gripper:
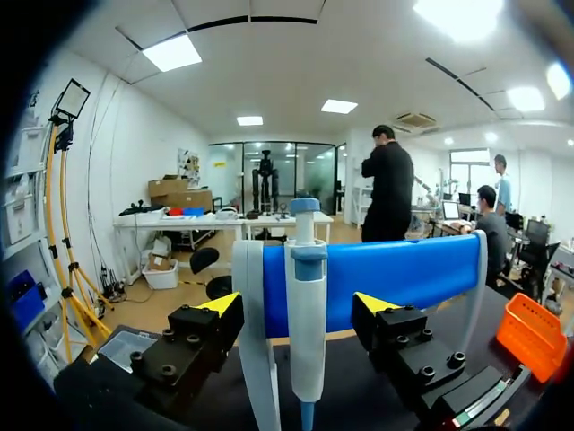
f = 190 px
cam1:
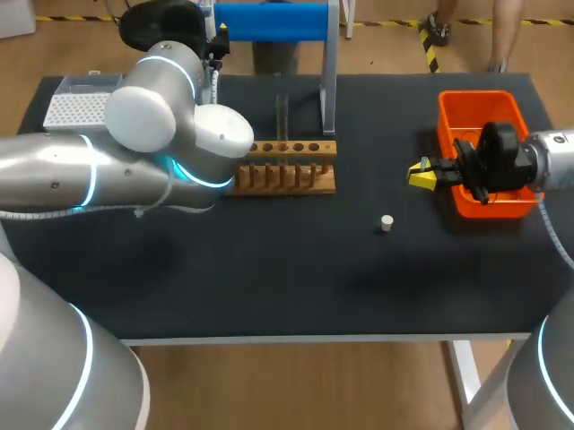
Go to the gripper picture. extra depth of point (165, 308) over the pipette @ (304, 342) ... 124 cm
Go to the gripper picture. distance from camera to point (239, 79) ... 210 cm
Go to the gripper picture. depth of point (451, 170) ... 445 cm
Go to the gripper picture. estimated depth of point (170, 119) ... 265 cm
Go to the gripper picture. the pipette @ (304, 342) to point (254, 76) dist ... 301 cm
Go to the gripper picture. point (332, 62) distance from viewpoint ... 169 cm
